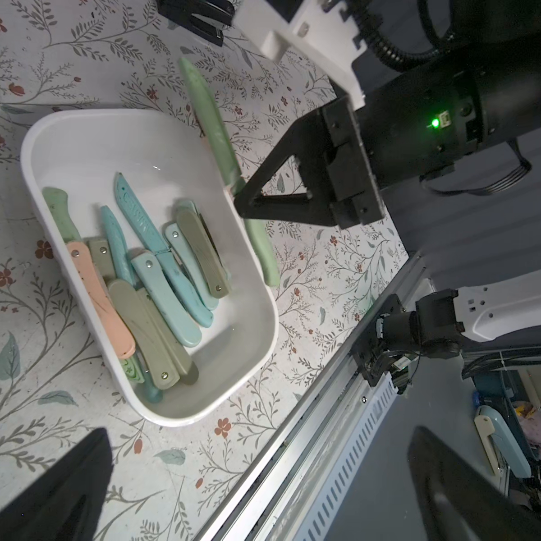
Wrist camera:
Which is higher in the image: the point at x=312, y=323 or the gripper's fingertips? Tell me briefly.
The point at x=312, y=323 is higher in the image.
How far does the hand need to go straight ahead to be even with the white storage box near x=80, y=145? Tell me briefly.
About 8.6 inches along the axis.
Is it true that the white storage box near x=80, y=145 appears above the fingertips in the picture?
Yes.
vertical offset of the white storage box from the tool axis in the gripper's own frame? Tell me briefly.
Around 2.4 inches up, I think.
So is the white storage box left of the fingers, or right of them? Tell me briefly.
Looks like left.
